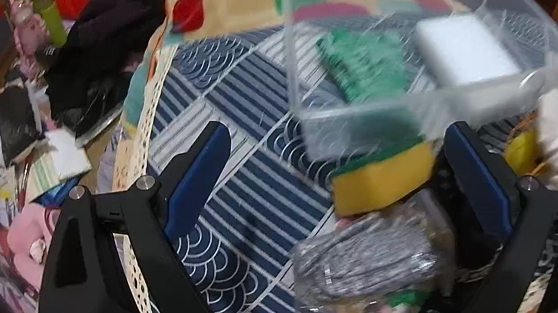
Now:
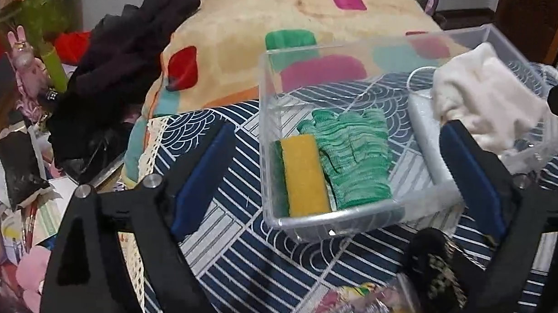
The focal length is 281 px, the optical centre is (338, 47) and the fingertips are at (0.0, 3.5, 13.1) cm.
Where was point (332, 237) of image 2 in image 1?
[349, 154]
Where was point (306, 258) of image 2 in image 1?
[321, 177]
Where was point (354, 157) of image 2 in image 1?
[372, 71]
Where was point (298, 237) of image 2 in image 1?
[318, 148]
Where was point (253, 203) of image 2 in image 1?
[267, 120]
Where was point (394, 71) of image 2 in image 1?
[403, 10]
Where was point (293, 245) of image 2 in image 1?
[309, 164]
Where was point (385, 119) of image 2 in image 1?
[399, 46]
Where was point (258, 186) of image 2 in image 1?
[273, 100]
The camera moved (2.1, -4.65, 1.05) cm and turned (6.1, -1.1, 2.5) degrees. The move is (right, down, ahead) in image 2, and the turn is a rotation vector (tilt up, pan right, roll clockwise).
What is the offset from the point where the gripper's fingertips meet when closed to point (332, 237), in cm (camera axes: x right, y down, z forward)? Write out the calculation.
Same point in image 1: (349, 154)
Lens distortion: too large to triangulate
Depth by eye: about 17.7 cm
Right of the camera: about -0.5 cm
Down from the camera: about 14.4 cm
From the fingertips = (right, down, depth) - fingertips = (-0.5, 14.4, 17.7) - (0.0, 3.5, 13.1) = (-0.5, 10.9, 4.6) cm
Between the fingers? no
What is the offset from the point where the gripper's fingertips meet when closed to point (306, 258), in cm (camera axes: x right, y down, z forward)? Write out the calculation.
Same point in image 1: (321, 177)
Lens distortion: too large to triangulate
Depth by eye: about 16.8 cm
Right of the camera: about -2.5 cm
Down from the camera: about 16.1 cm
From the fingertips = (right, down, depth) - fingertips = (-2.5, 16.1, 16.8) - (0.0, 3.5, 13.1) = (-2.5, 12.6, 3.7) cm
Between the fingers? no
